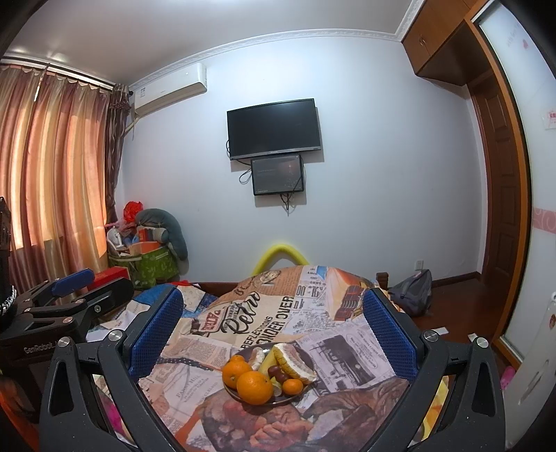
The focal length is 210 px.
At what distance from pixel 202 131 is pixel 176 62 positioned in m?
1.01

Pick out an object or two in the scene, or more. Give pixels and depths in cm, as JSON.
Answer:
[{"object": "plate", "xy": [278, 402], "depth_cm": 29.5}, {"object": "backpack", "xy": [412, 290], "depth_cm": 131.1}]

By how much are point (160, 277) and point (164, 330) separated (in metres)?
1.79

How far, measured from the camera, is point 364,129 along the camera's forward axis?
1494 millimetres

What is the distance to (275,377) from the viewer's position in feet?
1.11

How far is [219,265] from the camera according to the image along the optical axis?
1886 millimetres

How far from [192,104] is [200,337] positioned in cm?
197.3

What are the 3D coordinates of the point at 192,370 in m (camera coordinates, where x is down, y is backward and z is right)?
(0.316, -0.388, -0.180)

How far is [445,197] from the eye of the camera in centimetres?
145.4

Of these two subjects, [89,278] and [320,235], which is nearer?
[89,278]

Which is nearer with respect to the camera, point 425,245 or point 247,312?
point 247,312

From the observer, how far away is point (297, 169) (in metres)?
1.57

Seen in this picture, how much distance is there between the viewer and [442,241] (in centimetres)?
152.7

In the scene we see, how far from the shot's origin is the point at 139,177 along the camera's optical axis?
6.221 ft

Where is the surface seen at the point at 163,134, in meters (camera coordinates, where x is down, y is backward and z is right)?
(-0.950, -1.782, -1.069)

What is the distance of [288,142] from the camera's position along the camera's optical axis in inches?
60.86

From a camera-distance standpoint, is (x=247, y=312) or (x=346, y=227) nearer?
(x=247, y=312)

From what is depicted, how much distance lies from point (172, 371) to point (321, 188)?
1.55m
